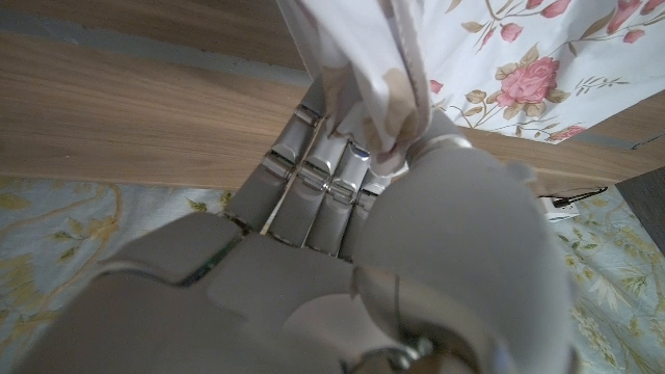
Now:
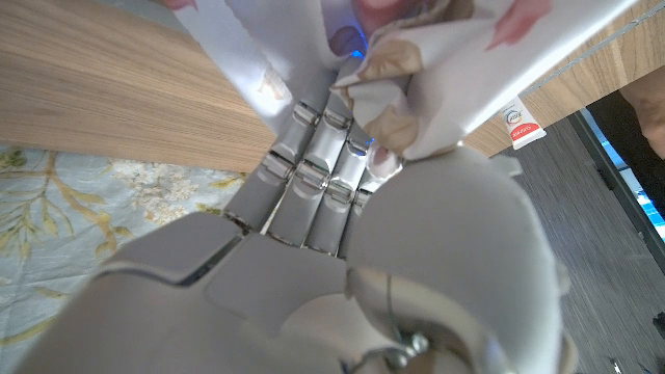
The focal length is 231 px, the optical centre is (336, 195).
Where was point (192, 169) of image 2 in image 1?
hidden
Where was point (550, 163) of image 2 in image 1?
out of view
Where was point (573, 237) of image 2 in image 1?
out of view
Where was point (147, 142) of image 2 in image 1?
hidden
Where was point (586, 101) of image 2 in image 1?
out of view
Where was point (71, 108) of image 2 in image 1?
hidden
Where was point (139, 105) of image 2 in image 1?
hidden
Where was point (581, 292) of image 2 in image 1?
out of view
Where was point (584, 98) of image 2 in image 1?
out of view
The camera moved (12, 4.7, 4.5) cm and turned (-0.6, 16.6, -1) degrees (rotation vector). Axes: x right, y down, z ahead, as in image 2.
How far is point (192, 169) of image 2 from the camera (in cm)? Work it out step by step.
In image 1: hidden, so can't triangulate
Depth by eye: about 44.0 cm
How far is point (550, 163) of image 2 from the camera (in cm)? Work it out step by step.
In image 1: out of view, so can't triangulate
Depth by eye: about 146.7 cm
